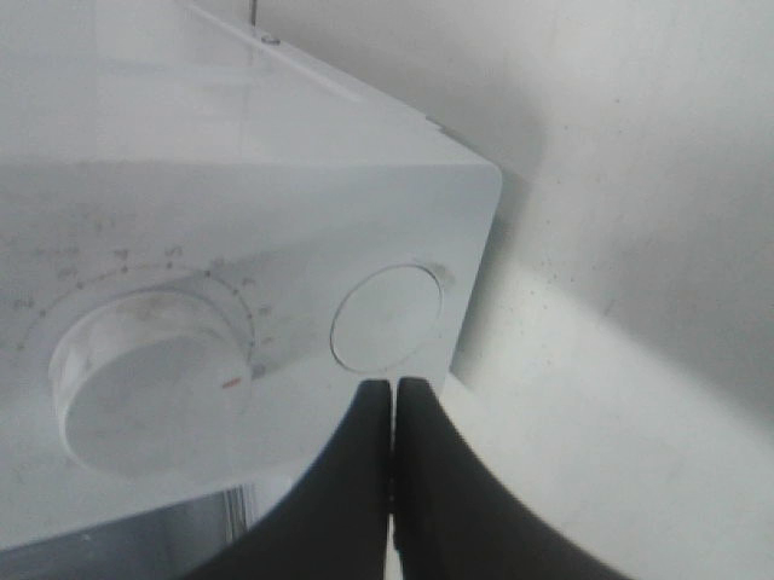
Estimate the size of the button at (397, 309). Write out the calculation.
Real size ≈ 3.5 cm
Edge pixels: (336, 359), (436, 279)
Size in pixels = √((436 − 336)² + (359 − 279)²) = 128 px
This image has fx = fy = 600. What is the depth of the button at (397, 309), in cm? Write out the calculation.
Distance = focal length × real size / size in pixels = 600 × 3.5 / 128 = 16.4 cm
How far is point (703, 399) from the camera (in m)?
0.14
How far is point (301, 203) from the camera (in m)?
0.13
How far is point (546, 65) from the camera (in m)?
0.17
